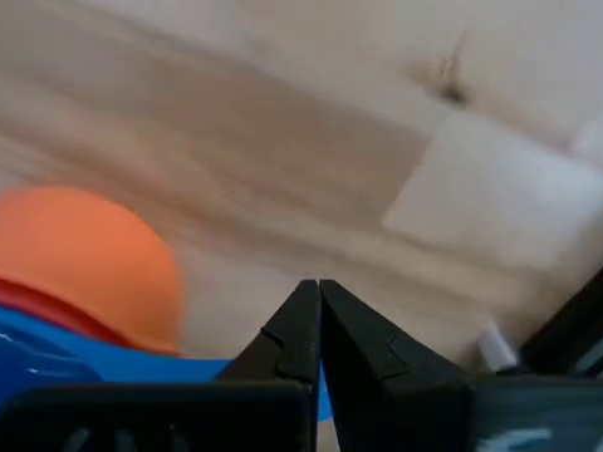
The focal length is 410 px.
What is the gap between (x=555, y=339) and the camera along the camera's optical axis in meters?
0.168

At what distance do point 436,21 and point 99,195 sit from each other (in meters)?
0.115

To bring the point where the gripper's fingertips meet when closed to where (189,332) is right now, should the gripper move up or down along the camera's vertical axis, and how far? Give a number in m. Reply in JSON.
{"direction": "down", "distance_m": 0.025}

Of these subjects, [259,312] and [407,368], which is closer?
[407,368]

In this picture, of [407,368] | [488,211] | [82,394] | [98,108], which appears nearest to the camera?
[82,394]

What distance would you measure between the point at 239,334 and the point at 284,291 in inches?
1.18

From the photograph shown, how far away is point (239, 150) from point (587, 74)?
0.341 feet

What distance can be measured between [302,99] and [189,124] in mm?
35

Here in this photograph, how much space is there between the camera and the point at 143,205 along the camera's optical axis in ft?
0.444

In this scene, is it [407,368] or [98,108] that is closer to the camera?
[407,368]

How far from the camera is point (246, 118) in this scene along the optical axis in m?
0.122

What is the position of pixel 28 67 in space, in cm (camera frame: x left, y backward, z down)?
(7.7, -11.1, -4.5)

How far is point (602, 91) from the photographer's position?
123mm

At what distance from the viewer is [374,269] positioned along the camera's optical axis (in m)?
0.154

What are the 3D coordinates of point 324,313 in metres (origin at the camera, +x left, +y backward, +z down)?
(-0.005, -0.086, 0.018)

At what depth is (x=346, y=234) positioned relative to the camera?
145 mm

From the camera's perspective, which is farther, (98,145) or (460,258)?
(460,258)

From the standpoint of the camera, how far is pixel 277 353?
6.5 centimetres

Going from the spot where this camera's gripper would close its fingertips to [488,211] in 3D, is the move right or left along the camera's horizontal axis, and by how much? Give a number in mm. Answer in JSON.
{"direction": "right", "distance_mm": 59}

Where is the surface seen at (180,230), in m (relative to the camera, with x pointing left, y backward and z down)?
(0.043, -0.141, 0.002)

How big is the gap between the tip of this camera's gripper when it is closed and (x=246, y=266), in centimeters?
4.9

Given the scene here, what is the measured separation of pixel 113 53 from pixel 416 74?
0.086 m

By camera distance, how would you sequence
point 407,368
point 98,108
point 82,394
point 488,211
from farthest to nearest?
point 488,211, point 98,108, point 407,368, point 82,394

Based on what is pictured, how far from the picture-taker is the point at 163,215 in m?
0.137

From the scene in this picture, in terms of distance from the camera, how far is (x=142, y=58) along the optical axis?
0.365 ft

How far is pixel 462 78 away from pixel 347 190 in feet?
0.154

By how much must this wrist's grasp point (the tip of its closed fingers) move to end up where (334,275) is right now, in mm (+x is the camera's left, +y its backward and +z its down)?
(-7, -45, 0)
